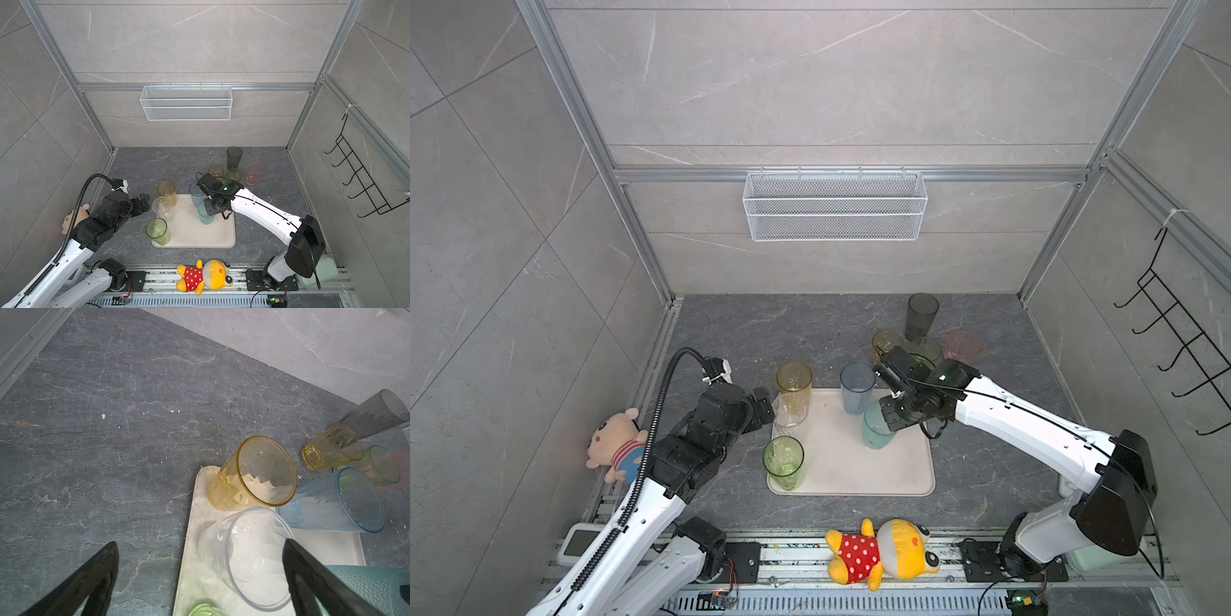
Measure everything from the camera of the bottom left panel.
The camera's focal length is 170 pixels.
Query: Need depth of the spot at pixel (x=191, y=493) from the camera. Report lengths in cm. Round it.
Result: 32 cm
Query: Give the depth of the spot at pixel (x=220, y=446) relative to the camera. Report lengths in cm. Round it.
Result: 37 cm
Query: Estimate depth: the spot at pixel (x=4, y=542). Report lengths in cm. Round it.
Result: 22 cm
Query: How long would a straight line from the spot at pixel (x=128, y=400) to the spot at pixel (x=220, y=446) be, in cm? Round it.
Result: 21 cm
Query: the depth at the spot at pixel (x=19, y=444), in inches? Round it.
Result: 10 in
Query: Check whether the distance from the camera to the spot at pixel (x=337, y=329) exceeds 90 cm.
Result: No
